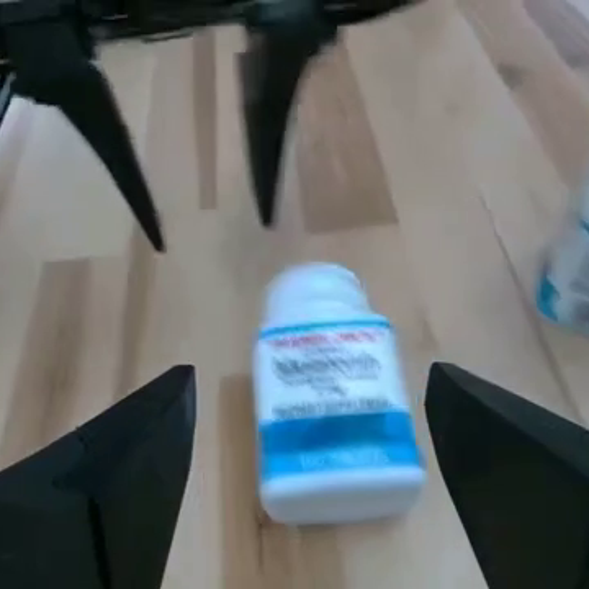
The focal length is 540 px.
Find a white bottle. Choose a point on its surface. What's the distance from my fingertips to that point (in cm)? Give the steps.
Where the fingertips would meet: at (316, 390), depth ≈ 10.9 cm
White bottle: at (341, 457), depth ≈ 15.4 cm
Forward = object depth − fingertip depth = 15.4 − 10.9 = 4.5 cm
Right of the fingertips ≈ 1.2 cm
Down from the fingertips ≈ 2.7 cm
Straight-line distance = √(forward² + right² + down²) = √(4.5² + 1.2² + 2.7²) = 5.4 cm
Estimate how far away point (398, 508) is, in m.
0.168
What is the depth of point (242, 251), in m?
0.261
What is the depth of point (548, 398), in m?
0.202
